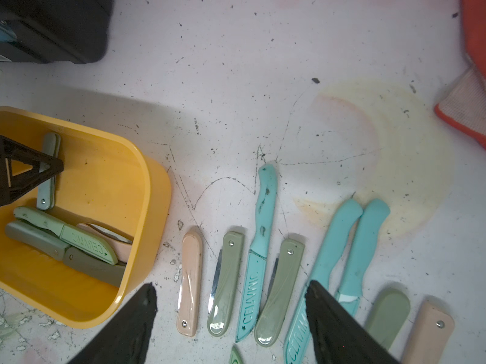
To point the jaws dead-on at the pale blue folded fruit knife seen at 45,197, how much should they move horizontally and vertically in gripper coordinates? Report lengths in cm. It's 23.8 cm left and 5.0 cm down.
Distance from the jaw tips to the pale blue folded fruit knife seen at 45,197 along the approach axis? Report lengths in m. Roughly 0.161 m ahead of the tips.
